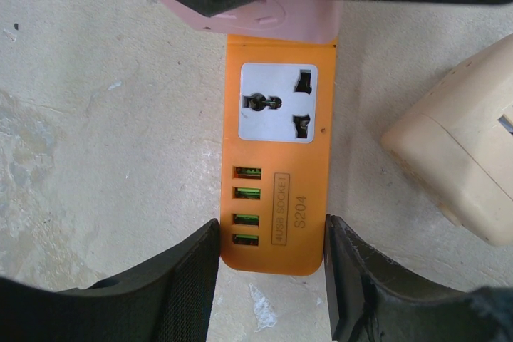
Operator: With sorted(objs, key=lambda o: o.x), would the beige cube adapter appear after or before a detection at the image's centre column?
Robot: after
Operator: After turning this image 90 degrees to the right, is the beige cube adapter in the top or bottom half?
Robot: bottom
